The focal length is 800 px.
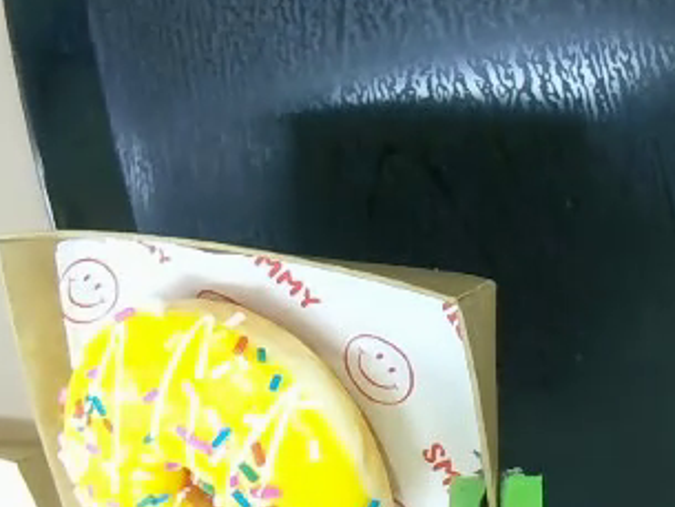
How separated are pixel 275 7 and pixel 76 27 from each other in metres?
0.08

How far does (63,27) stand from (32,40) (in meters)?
0.01

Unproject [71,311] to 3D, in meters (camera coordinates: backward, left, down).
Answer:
(-0.184, 0.063, 0.013)

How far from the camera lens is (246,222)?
278 mm

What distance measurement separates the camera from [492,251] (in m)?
0.25

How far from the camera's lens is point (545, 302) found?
0.24 meters

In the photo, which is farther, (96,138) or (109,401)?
(96,138)

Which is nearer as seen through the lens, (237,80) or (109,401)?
(109,401)

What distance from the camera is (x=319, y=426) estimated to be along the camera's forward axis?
14.5cm

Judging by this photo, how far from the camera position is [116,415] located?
169mm

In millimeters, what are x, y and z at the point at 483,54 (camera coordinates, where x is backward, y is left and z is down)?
(-229, -41, -59)

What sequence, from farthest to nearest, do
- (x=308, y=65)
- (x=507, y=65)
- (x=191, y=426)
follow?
(x=308, y=65) > (x=507, y=65) > (x=191, y=426)

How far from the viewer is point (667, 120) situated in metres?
0.21

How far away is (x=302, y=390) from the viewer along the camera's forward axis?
14.7cm

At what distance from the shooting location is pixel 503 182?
23.8 cm

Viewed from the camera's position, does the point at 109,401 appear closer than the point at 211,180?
Yes

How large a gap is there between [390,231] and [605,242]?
0.07m

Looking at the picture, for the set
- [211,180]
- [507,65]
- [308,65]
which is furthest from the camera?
[211,180]

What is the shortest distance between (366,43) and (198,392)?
5.14 inches

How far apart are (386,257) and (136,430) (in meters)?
0.12

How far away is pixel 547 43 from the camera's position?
22.1 centimetres

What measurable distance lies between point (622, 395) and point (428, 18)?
0.13 m

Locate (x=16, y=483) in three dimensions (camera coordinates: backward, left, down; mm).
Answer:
(-355, 157, 105)
